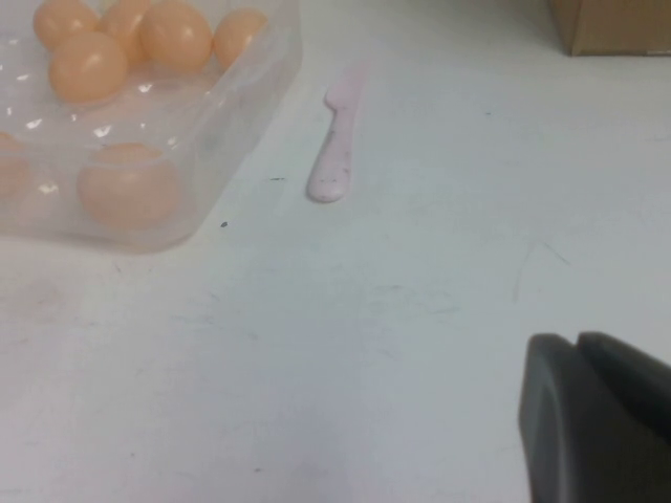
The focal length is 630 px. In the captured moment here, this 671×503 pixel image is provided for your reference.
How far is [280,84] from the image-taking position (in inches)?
16.47

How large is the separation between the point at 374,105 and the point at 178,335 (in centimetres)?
21.2

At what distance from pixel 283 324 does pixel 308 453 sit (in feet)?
0.213

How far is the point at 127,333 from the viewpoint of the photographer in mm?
288

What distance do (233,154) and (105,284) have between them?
0.345ft

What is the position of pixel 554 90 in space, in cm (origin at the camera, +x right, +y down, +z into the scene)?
(14.6, -10.9, 41.2)

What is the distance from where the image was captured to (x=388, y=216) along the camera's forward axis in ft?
1.095

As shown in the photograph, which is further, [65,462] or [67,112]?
[67,112]

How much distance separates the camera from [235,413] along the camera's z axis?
0.254m

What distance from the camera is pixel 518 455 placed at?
232mm

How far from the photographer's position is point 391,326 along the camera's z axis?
0.918 feet

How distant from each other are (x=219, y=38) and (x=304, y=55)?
85 millimetres

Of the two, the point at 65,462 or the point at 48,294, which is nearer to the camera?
the point at 65,462

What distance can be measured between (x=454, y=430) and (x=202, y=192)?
0.178 meters

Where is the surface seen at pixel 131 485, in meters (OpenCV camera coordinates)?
(-0.072, 0.084, 0.234)

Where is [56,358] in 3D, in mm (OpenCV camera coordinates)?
(-119, 44, 280)

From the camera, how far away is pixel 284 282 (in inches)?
11.98

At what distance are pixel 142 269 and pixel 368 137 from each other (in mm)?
159

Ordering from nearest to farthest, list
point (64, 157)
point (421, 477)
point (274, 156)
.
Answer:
point (421, 477) → point (64, 157) → point (274, 156)

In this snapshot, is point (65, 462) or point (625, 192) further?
point (625, 192)

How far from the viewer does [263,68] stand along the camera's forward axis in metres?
0.383

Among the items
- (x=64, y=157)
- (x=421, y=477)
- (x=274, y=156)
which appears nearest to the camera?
(x=421, y=477)

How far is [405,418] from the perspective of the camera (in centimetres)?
24.6
